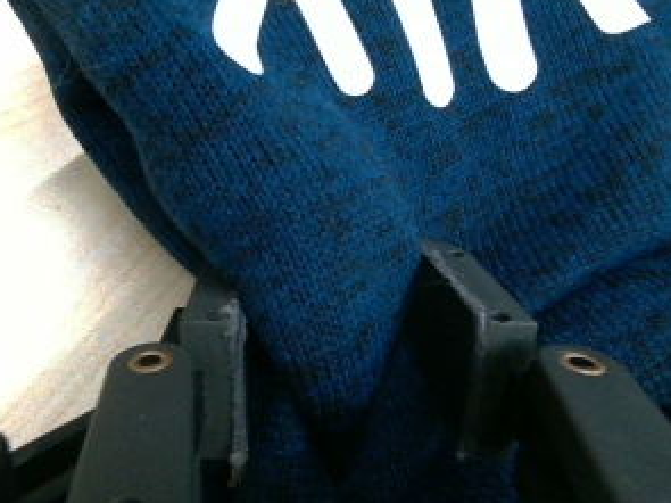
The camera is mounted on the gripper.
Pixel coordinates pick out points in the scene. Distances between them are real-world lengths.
What is the direct line distance between the spot at (410, 424) and the spot at (210, 187)? Roughly is fine.
Approximately 0.05 m
Depth to the spot at (606, 392), please. Roughly is fine.
Approximately 0.07 m
I'm trying to tell which is farther from the camera, the spot at (333, 292) or the spot at (601, 171).
The spot at (601, 171)
What is the depth value of the spot at (410, 424)? Roughly is fine.
Approximately 0.09 m
What is the distance between the camera and the spot at (280, 401)? Roughly is fine.
Approximately 0.08 m
Length of the straight line joining the spot at (333, 292) and the spot at (374, 451)? Roughly is fine.
Approximately 0.03 m
How far away from the viewer does the spot at (210, 187) sit? Roughly is fine.
Approximately 0.08 m
